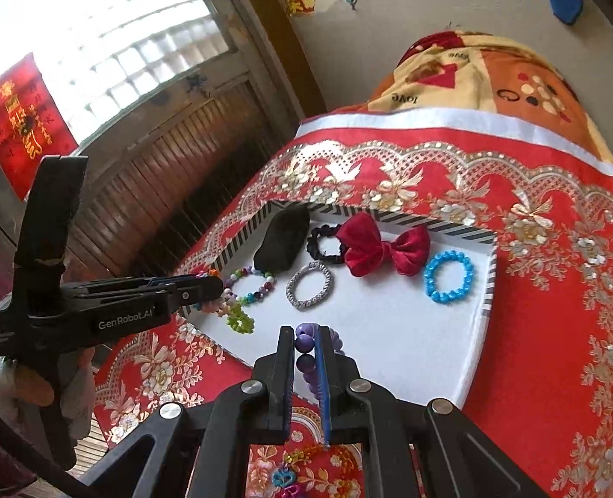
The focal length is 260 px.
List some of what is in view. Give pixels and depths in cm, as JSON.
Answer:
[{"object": "wooden wall", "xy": [168, 187], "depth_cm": 53.4}]

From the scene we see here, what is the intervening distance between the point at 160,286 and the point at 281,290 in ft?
0.629

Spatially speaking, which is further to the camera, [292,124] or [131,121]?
[292,124]

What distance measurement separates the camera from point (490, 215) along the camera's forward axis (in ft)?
0.953

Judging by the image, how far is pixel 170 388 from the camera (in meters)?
0.276

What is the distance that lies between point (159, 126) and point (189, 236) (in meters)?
0.279

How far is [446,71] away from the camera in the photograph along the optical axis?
1.415ft

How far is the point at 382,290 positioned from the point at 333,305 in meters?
0.056

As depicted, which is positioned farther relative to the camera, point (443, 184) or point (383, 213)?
point (443, 184)

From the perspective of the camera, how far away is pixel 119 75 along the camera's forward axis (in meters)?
0.363

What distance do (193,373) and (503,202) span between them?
1.564ft

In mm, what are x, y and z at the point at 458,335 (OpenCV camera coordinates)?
(146, 79, 211)

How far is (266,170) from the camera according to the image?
22.12 inches

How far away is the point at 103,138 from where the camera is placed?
0.373 meters

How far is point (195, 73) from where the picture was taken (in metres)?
0.493

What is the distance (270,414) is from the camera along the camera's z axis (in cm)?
6.7

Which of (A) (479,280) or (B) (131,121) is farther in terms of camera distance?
(B) (131,121)

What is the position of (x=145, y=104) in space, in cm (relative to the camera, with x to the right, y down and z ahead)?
(-33.8, -31.9, 42.4)
